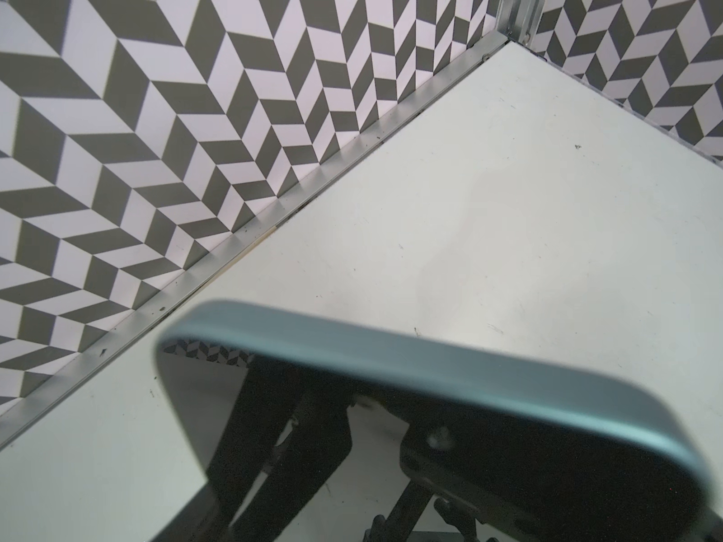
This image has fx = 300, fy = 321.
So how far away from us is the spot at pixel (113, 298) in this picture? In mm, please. Approx. 241 millimetres
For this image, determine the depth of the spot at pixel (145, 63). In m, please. Approx. 0.170 metres
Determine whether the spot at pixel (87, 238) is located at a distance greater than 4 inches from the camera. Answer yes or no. Yes
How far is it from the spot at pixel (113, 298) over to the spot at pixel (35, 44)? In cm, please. Approx. 15.8 centimetres
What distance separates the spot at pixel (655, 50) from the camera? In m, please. Approx. 0.271 metres
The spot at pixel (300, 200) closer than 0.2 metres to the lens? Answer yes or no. No
